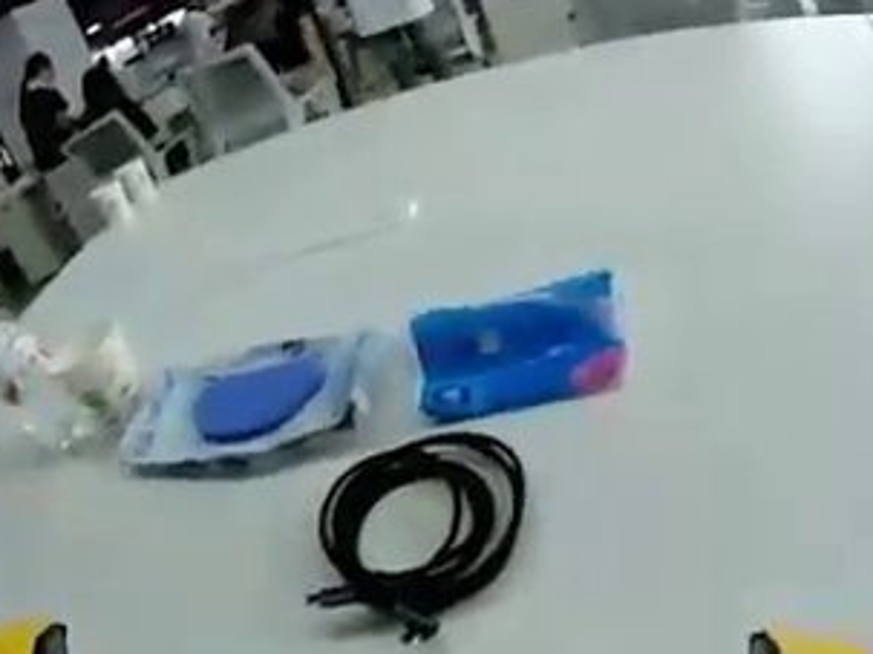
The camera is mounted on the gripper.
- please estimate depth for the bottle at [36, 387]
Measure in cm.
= 47.2
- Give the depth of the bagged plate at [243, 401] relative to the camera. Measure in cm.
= 43.5
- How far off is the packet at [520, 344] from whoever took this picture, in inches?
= 14.6
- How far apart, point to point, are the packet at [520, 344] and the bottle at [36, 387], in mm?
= 411
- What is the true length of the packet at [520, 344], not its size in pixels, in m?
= 0.127
